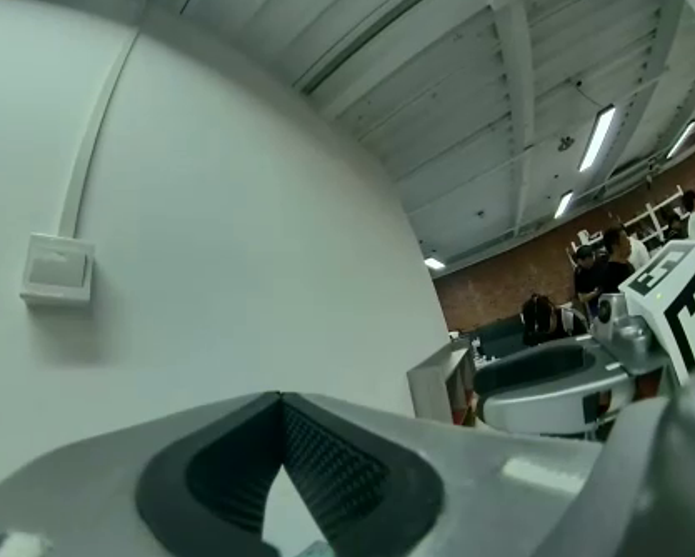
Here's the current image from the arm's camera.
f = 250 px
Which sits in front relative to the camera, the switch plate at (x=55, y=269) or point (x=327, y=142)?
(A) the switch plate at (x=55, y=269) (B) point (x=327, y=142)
A
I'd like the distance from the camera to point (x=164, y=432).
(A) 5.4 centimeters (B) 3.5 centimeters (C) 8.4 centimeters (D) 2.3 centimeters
A
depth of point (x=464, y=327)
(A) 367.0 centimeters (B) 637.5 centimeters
B
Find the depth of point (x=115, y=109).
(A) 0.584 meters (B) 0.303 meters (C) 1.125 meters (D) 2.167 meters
B
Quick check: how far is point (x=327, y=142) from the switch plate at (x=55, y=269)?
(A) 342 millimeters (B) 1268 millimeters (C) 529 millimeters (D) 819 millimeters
B
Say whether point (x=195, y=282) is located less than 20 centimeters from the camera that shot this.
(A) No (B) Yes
A
